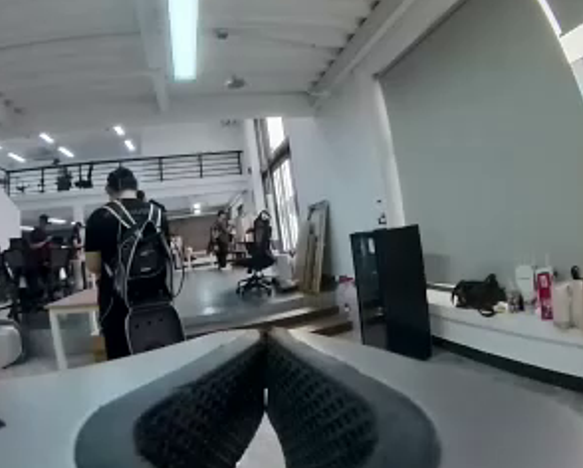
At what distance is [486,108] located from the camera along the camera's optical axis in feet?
5.874

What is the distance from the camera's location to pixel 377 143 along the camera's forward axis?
2.827 meters

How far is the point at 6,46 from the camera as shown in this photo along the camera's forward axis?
5.341 ft

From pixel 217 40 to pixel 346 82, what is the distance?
1.509 m

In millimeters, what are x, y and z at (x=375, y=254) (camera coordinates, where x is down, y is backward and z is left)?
(157, -2164, -605)

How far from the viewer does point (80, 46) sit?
1.946 meters

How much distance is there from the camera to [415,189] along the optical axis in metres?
2.662

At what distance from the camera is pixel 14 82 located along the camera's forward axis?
211.3 cm

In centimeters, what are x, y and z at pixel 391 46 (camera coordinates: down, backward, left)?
(-166.0, -234.0, -94.4)

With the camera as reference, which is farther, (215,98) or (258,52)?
(215,98)

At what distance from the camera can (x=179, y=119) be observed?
326.8 centimetres

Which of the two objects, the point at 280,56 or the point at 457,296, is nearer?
the point at 457,296

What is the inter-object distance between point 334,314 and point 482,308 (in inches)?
69.63

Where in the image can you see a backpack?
(121, 260)

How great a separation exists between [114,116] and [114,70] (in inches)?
28.92

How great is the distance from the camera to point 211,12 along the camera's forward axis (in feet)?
6.392

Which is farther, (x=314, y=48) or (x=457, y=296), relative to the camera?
(x=314, y=48)

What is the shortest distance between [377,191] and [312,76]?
5.310 ft
